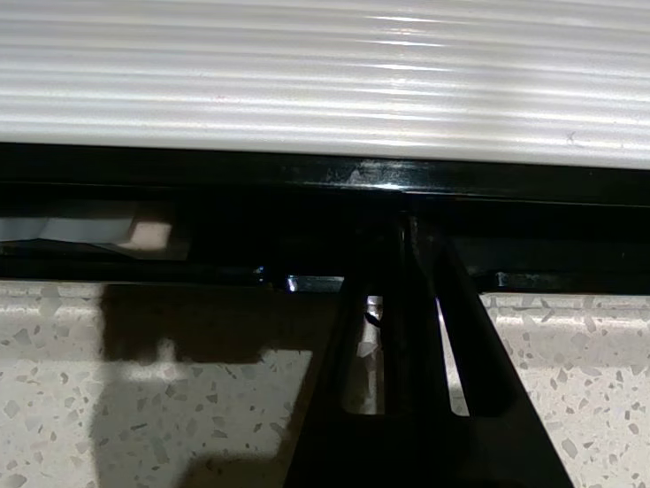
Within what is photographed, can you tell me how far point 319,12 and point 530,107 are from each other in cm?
4.3

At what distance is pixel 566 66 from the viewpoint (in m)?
0.108

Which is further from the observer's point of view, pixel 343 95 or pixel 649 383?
pixel 649 383

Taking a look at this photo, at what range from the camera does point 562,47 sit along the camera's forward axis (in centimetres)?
10.9

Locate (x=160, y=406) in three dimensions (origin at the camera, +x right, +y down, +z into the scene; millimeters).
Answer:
(-45, 45, 160)

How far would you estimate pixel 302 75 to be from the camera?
0.354 ft

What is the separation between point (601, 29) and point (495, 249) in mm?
53

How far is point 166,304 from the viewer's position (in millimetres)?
165

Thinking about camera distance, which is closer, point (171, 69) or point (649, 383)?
point (171, 69)

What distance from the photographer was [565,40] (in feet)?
0.358

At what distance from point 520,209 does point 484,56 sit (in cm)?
3.0

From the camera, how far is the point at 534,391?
0.531 feet

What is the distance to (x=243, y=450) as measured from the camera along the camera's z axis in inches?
6.21

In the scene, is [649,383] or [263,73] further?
[649,383]

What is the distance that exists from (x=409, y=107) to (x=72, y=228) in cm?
8.6

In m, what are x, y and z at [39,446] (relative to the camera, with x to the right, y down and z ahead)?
(-0.077, 0.055, 0.158)

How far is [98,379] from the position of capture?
16.2 cm

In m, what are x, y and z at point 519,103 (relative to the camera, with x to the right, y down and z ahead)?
(0.036, -0.026, 0.107)

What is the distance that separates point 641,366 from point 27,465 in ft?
0.573

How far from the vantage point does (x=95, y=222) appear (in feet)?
0.459

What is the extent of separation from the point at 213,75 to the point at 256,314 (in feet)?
0.250
